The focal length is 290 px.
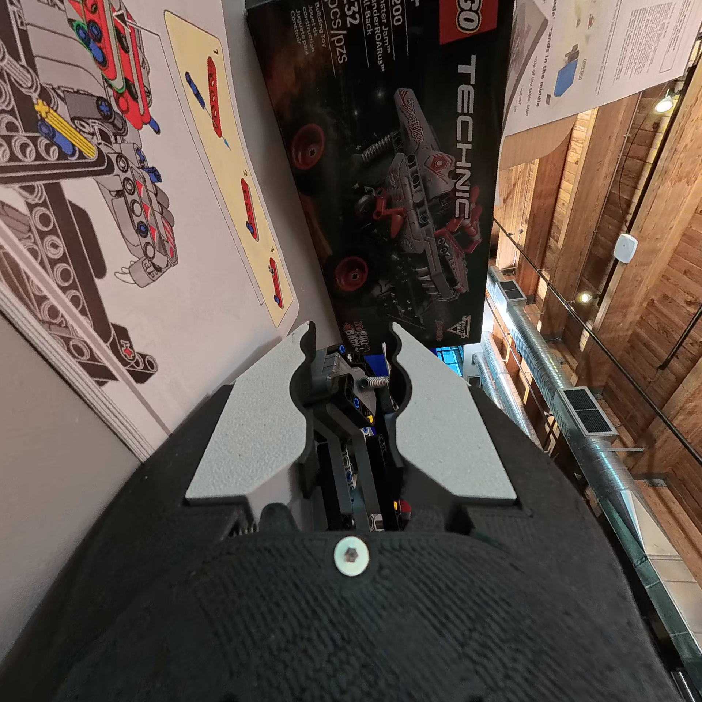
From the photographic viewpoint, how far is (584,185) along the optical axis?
145.13 inches

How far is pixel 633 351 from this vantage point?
11.577ft

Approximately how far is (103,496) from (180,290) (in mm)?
56

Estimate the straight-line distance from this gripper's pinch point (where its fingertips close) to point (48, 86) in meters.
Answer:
0.12

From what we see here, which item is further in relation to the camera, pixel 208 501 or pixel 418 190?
pixel 418 190

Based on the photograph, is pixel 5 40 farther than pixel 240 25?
No

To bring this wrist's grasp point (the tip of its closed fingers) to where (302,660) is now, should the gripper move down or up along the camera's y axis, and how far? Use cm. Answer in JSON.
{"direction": "down", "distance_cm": 5.6}

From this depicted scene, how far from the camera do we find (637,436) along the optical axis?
335.8 cm

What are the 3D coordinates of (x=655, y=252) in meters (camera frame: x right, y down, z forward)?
(3.024, -0.979, 2.926)

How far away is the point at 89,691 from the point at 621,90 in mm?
591

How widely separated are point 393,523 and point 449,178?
0.22 m

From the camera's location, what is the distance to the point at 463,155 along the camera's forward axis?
197 mm

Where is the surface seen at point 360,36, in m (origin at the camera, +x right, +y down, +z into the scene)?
(0.005, -0.175, 0.163)

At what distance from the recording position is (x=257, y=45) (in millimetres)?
169

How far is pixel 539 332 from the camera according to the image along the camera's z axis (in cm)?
455.6

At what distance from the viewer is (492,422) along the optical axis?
0.08 metres

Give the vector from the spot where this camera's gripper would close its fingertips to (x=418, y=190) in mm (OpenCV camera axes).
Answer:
(49, -101, 59)

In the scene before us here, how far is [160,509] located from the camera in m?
0.06

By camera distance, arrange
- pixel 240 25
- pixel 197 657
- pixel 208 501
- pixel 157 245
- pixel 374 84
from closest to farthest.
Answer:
pixel 197 657, pixel 208 501, pixel 157 245, pixel 240 25, pixel 374 84

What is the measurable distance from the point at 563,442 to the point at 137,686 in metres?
5.87

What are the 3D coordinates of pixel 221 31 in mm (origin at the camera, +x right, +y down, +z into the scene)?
(-53, -130, 120)

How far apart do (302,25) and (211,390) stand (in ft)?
0.67

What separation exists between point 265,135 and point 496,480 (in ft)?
0.66

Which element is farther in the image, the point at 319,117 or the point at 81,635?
the point at 319,117

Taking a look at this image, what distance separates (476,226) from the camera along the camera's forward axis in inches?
8.91

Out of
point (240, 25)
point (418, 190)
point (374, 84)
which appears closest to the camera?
point (240, 25)

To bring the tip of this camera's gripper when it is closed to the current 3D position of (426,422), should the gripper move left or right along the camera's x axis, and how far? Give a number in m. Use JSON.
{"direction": "right", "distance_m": 0.020}
